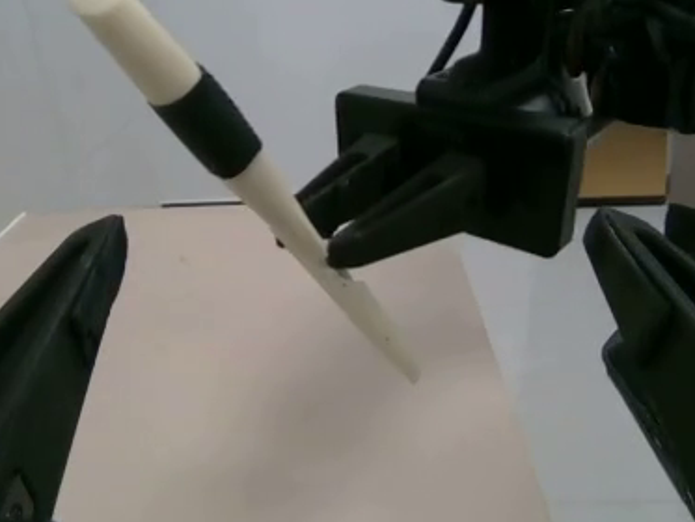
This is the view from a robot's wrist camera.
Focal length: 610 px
Input: Checking: how far is the spot at pixel (410, 215) from my camera right now? No need to be exact.
Output: 22 centimeters.
Input: Checking: how far is the spot at pixel (377, 243) from my camera right now? No need to be exact.
Output: 22 centimeters.
Input: How far does the camera sit from the spot at pixel (623, 243)? No need to be exact.
Output: 12 centimeters.
